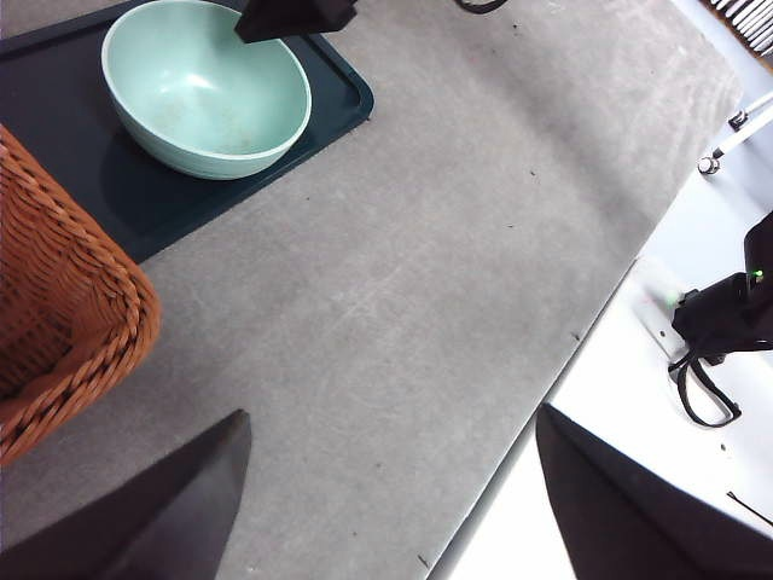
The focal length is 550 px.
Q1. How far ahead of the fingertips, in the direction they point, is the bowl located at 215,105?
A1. About 308 millimeters

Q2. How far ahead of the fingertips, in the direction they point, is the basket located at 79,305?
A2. About 149 millimeters

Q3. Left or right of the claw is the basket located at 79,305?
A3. Left

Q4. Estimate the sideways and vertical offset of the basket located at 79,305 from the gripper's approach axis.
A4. Left 158 millimeters; down 31 millimeters

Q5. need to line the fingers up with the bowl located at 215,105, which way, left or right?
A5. Left

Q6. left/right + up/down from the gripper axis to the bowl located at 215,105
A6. Left 129 millimeters; up 57 millimeters

